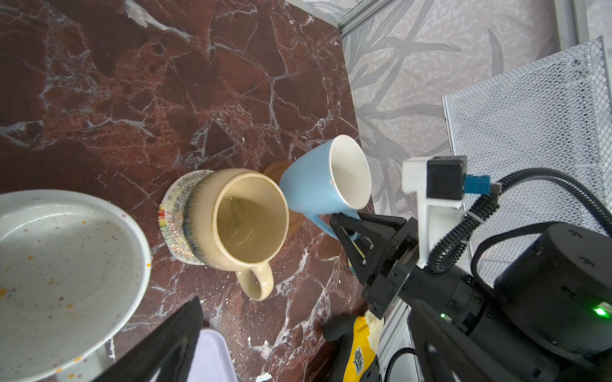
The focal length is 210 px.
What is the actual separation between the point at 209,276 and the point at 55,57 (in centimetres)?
24.6

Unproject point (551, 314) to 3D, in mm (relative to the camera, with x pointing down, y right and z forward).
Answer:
(71, 151, 131)

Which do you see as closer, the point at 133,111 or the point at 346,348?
the point at 133,111

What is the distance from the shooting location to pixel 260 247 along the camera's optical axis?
0.765ft

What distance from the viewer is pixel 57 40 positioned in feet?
0.632

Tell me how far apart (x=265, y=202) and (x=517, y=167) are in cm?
50.2

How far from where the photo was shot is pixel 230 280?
28.2 cm

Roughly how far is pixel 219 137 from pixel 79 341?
0.224 m

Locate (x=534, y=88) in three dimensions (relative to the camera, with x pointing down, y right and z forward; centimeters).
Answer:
(-17.0, 40.8, 38.2)

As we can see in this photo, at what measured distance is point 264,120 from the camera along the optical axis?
0.347 meters

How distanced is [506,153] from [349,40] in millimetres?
461

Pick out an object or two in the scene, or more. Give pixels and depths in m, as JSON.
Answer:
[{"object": "light blue cup", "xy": [318, 178], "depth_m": 0.235}, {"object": "cream coaster", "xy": [175, 215], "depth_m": 0.240}, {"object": "brown wooden coaster", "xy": [273, 169], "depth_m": 0.337}]

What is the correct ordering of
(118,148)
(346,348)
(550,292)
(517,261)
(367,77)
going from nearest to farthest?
(550,292), (517,261), (118,148), (346,348), (367,77)

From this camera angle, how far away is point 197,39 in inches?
11.11

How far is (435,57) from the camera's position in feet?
1.582

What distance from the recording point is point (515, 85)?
1.317 feet

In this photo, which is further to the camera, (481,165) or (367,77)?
(367,77)

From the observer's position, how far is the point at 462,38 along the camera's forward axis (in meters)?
0.445
